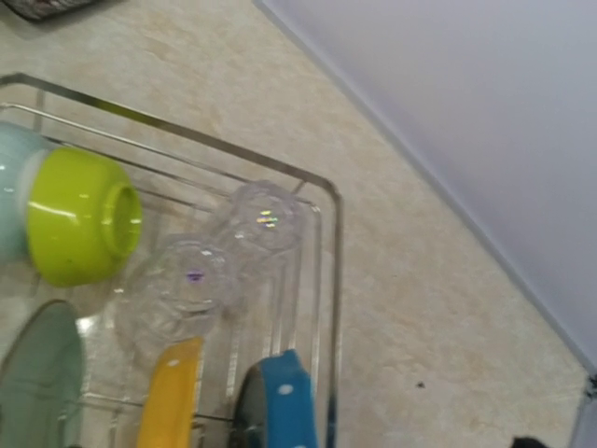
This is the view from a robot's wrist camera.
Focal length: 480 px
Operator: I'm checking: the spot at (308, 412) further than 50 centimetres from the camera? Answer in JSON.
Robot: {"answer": false}
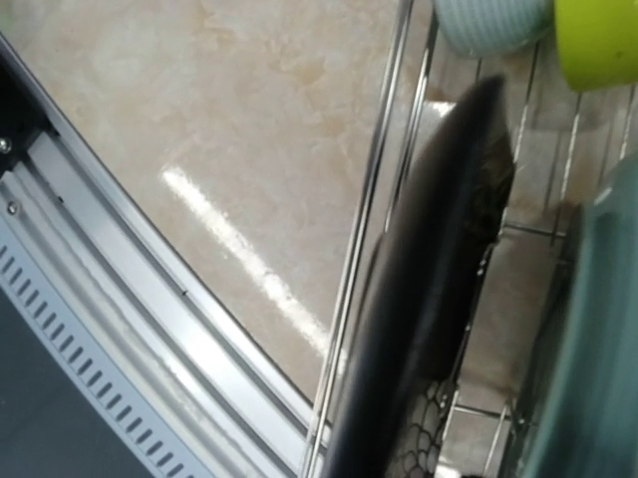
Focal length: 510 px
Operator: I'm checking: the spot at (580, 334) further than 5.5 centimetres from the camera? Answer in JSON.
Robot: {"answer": true}
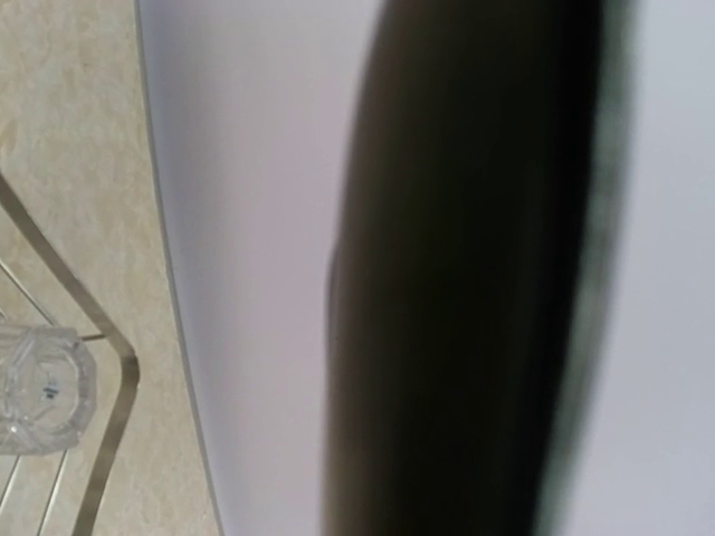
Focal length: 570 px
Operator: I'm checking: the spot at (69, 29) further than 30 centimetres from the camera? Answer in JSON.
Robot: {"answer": true}
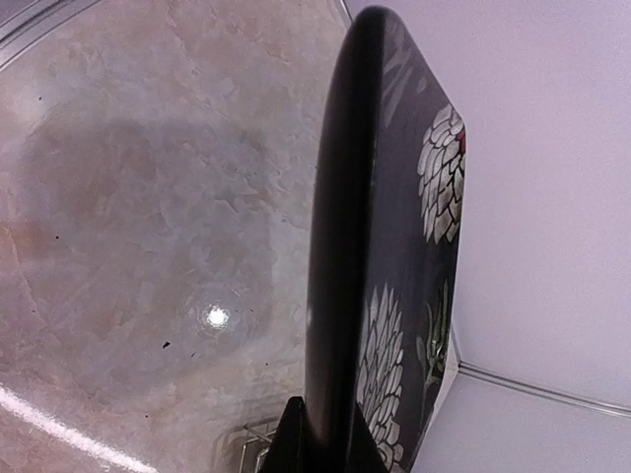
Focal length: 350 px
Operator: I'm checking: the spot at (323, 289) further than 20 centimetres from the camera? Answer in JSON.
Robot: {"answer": false}
